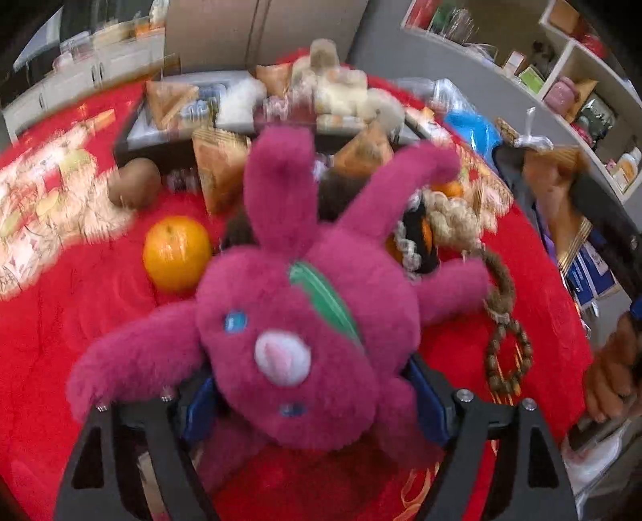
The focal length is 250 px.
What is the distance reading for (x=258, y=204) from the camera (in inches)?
3.40

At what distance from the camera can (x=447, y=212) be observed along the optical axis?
0.535 ft

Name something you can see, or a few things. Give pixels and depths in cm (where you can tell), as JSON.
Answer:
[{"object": "orange", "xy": [177, 253], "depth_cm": 10.4}, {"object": "blanket", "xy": [72, 313]}, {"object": "bead bracelet", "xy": [508, 357]}, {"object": "plush rabbit", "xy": [305, 341], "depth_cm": 7.5}, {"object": "kiwi", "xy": [135, 183], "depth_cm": 11.9}]

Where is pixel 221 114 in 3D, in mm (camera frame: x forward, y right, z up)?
(159, -77, 132)

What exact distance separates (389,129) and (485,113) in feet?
2.122

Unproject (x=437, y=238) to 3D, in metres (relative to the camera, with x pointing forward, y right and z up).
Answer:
(0.166, 0.090, 0.029)

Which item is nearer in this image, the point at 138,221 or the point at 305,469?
the point at 305,469

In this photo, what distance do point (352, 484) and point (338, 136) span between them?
9.39 inches

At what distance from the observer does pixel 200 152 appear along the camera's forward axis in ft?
0.430

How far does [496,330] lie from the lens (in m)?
0.160

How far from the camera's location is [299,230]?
86 mm

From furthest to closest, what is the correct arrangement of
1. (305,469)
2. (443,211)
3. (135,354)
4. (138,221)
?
(443,211) → (138,221) → (305,469) → (135,354)

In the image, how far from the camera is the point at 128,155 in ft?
0.395

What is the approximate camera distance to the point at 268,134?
78mm

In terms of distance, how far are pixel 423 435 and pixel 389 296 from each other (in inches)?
2.20

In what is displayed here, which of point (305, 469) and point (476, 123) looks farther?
point (476, 123)

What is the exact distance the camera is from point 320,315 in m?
0.077

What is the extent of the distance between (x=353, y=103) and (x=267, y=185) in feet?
0.690
